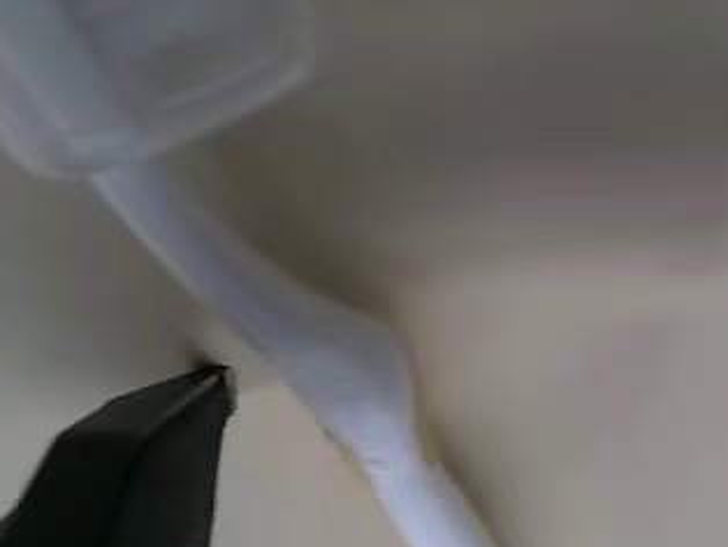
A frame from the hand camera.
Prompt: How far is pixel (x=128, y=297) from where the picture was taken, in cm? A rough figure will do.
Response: The camera is 9 centimeters from pixel (x=128, y=297).

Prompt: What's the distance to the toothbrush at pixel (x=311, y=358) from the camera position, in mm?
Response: 92 millimeters or so.

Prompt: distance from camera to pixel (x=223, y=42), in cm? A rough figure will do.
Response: The depth is 7 centimeters.

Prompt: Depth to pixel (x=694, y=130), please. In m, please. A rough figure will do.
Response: Depth: 0.10 meters.

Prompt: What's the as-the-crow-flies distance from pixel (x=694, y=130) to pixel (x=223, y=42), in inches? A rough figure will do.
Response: approx 2 inches

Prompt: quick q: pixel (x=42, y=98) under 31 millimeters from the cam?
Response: no

